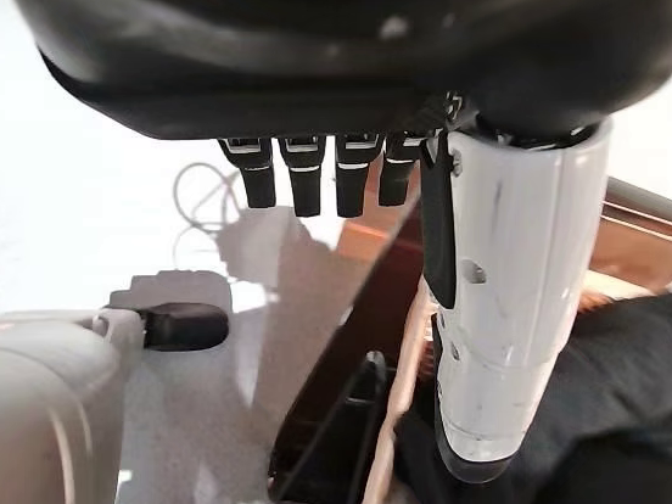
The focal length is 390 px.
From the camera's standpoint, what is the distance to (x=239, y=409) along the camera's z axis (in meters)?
0.542

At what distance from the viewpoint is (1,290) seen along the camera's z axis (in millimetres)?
468

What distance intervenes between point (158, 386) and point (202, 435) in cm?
8.7

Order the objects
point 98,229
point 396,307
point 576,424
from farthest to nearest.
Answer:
1. point 98,229
2. point 396,307
3. point 576,424

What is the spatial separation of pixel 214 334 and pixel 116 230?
19.0 cm

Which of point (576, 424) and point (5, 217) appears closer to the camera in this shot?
point (576, 424)

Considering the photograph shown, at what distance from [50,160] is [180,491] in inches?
18.09

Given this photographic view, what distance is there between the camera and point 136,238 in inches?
20.65

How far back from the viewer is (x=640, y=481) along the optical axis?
23.4 cm

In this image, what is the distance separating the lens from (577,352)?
213 mm

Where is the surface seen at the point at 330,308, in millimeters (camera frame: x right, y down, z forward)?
(-9, 86, 601)

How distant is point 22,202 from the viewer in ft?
1.594

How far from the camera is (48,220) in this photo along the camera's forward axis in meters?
0.492

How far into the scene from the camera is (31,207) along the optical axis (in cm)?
48.8

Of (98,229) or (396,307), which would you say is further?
(98,229)

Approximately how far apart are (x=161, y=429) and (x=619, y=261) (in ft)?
1.810

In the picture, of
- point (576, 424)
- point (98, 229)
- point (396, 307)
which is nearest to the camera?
point (576, 424)

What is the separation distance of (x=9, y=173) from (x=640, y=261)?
2.329ft

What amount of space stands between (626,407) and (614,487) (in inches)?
2.15

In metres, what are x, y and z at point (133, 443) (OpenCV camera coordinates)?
(-0.256, 0.242, 0.498)

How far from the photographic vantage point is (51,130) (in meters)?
0.506

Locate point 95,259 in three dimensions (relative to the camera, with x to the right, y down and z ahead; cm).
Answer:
(-31.3, 1.0, 50.5)

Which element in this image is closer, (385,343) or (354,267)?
(385,343)
